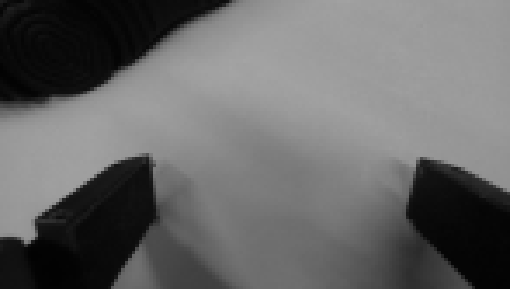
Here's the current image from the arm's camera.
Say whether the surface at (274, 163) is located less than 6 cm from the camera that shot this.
Nope
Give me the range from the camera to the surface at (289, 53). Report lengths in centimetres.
13.8
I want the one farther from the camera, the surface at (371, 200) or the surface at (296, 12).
surface at (296, 12)
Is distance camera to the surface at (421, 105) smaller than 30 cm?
Yep
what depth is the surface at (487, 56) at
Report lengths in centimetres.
13.4
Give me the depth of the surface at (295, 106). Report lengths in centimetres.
12.3
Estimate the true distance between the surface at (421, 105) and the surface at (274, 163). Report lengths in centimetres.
7.5
